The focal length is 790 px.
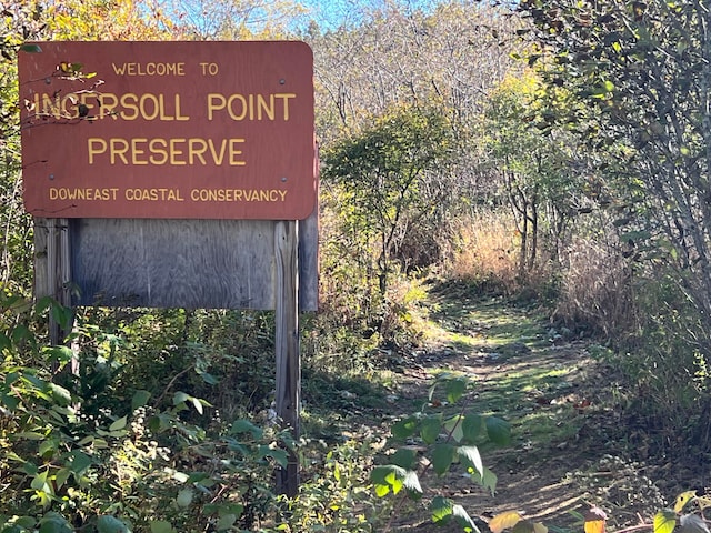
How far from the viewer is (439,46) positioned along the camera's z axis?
20.3 metres

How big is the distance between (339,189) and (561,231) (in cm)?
331

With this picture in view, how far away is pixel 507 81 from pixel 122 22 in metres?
6.92

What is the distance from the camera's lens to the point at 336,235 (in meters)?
7.86

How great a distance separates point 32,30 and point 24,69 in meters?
0.72

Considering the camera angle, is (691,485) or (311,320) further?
(311,320)

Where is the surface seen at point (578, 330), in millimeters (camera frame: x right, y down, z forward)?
(2348, 673, 8305)

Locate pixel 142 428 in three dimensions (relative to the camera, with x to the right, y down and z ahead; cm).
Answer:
(-88, 67, 325)

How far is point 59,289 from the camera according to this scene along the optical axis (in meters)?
4.05

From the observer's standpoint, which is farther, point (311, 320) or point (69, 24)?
point (311, 320)

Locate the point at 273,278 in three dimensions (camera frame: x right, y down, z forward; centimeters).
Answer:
(-41, 6, 399)

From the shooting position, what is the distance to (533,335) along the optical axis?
8531 mm

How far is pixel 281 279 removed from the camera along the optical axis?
397cm

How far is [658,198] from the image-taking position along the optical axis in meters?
4.03

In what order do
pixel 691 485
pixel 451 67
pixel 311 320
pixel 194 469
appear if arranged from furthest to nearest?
pixel 451 67, pixel 311 320, pixel 691 485, pixel 194 469

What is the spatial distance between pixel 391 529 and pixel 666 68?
2.63 m

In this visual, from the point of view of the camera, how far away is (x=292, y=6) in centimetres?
1733

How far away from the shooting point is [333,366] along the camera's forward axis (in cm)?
668

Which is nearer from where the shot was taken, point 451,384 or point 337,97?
point 451,384

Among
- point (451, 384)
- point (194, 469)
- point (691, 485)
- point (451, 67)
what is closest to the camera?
point (451, 384)

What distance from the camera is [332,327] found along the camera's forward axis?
23.7 feet

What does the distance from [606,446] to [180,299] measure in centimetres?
278

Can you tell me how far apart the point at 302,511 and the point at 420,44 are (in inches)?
730
